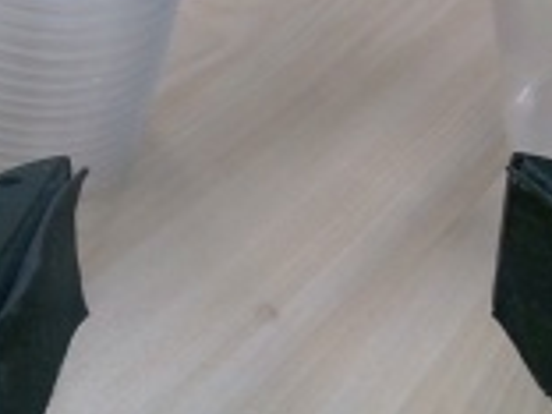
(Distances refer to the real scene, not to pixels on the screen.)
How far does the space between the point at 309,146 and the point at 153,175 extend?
0.058 meters

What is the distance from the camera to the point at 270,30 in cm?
29.5

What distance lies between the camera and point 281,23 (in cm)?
30.0

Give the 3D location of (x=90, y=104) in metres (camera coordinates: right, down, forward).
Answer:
(-0.047, -0.026, 0.190)

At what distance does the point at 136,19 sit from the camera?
0.176 m

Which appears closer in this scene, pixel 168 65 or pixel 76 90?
pixel 76 90

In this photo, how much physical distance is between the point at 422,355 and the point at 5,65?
138 millimetres

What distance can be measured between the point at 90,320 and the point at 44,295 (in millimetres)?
114

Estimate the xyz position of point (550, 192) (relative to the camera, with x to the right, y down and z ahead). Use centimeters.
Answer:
(3.2, -0.2, 9.2)

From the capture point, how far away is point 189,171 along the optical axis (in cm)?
23.7

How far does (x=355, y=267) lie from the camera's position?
235mm

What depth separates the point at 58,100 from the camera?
0.183 meters

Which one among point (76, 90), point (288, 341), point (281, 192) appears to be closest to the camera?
point (76, 90)

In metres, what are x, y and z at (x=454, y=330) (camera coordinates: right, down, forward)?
(0.052, 0.036, 0.233)

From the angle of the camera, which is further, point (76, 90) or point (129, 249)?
point (129, 249)

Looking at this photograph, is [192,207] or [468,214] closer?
[192,207]

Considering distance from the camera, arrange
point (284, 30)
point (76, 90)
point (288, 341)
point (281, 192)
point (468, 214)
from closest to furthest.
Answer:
point (76, 90) < point (288, 341) < point (281, 192) < point (468, 214) < point (284, 30)

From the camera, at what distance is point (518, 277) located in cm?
9.9

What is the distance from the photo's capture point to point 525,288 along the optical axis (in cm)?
9.7

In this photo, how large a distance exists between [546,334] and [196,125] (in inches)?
6.79

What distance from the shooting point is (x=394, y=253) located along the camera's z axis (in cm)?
24.4

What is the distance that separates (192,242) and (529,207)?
0.137 m

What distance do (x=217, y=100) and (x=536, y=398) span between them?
134 mm
